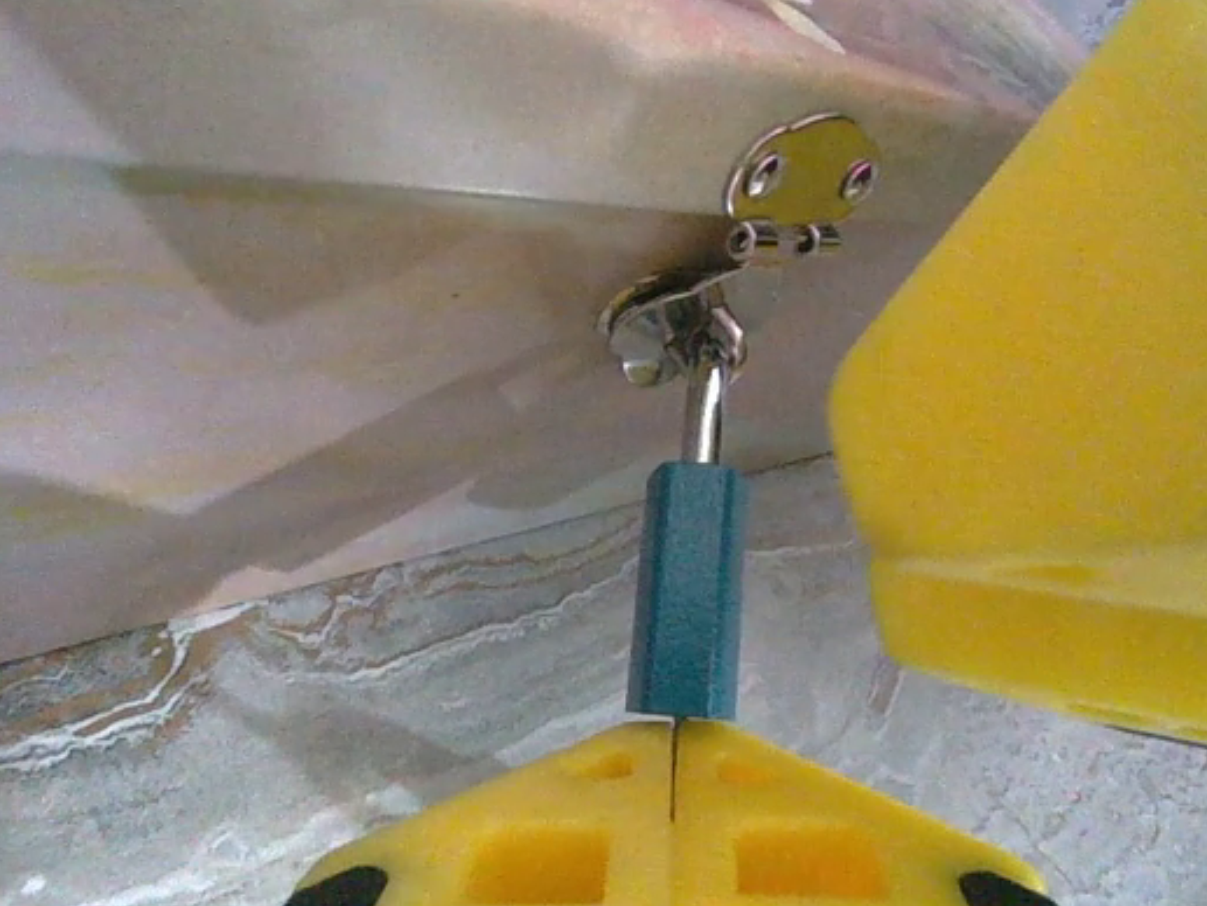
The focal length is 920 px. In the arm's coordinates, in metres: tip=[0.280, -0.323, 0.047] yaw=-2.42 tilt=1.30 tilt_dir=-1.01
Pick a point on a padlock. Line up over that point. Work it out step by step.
Padlock: pixel (687, 584)
Spot straight below the gripper: (671, 778)
Error right in the picture ≈ -0.007 m
Error up in the picture ≈ 0.012 m
Picture right, in the arm's axes = (cos(yaw), sin(yaw)) = (cos(-2.42), sin(-2.42)) = (-0.751, -0.661)
Picture up, in the arm's axes = (-sin(yaw), cos(yaw)) = (0.661, -0.751)
Move = error right · picture right + error up · picture up = -0.007 · (-0.751, -0.661) + 0.012 · (0.661, -0.751) = (0.013, -0.004) m
New position = tip + move = (0.280, -0.323) + (0.013, -0.004) = (0.293, -0.327) m
Length of the move = √(0.013² + (-0.004)²) = 0.014 m
Lined up already (within 0.02 m)? 0.014 < 0.02, so yes
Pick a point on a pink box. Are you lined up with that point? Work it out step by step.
Pink box: pixel (370, 106)
Spot straight below the gripper: (671, 778)
Error right in the picture ≈ -0.049 m
Error up in the picture ≈ 0.012 m
Picture right, in the arm's axes = (cos(yaw), sin(yaw)) = (cos(-2.42), sin(-2.42)) = (-0.751, -0.661)
Picture up, in the arm's axes = (-sin(yaw), cos(yaw)) = (0.661, -0.751)
Move = error right · picture right + error up · picture up = -0.049 · (-0.751, -0.661) + 0.012 · (0.661, -0.751) = (0.045, 0.023) m
New position = tip + move = (0.280, -0.323) + (0.045, 0.023) = (0.325, -0.300) m
Length of the move = √(0.045² + 0.023²) = 0.051 m
Lined up (within 0.02 m)? 0.051 ≥ 0.02, so no
